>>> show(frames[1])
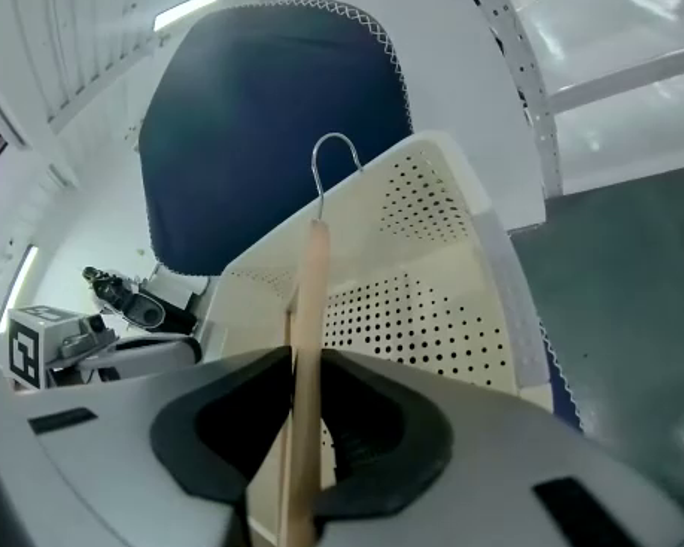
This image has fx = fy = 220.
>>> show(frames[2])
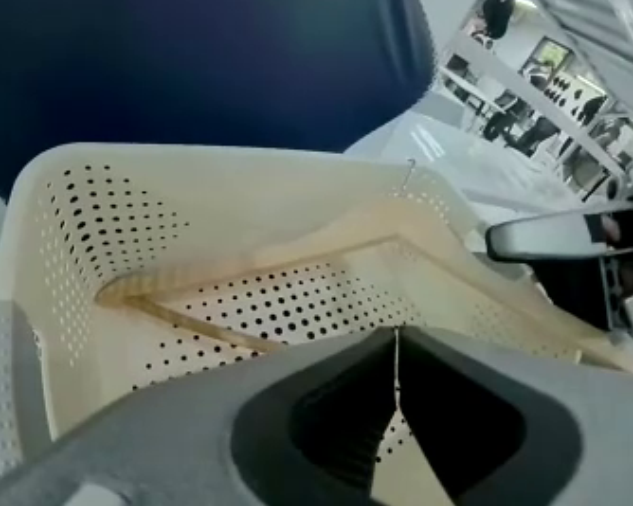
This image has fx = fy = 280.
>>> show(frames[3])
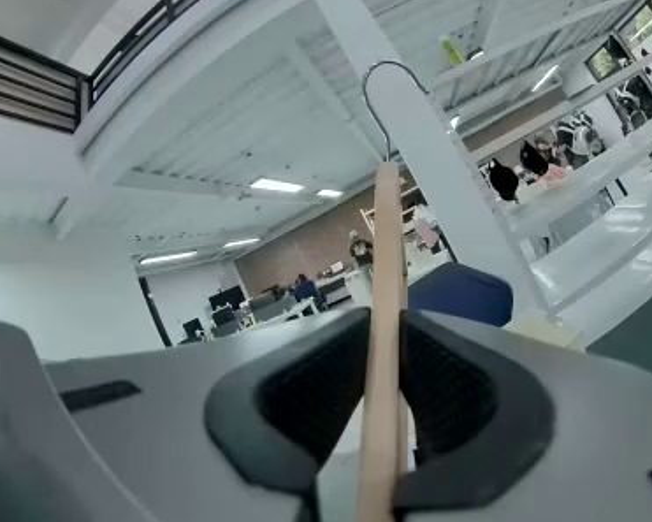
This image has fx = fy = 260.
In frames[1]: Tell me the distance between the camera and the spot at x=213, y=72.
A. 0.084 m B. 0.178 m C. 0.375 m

B

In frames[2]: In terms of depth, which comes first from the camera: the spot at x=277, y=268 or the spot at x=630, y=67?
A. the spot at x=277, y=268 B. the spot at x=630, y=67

A

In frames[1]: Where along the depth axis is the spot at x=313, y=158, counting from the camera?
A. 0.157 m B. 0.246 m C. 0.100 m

B

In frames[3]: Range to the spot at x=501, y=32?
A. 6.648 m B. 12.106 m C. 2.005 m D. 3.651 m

C

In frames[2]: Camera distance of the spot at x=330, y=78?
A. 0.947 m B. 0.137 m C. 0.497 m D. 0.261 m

D

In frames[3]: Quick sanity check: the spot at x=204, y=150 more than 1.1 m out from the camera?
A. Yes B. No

A

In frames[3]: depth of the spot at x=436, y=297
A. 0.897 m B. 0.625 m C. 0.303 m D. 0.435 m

A

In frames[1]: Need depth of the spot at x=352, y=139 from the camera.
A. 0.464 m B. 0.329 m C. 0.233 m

C

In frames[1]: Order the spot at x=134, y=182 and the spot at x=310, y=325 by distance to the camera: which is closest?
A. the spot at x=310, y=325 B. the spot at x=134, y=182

A

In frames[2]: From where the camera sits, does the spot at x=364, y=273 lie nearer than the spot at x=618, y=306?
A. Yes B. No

B

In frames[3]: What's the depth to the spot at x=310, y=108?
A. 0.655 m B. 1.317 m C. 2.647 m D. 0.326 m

C

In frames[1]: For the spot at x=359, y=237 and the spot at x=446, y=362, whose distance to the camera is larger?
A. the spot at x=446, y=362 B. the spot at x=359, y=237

B

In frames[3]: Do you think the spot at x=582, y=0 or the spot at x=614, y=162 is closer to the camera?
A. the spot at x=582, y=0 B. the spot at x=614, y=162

B

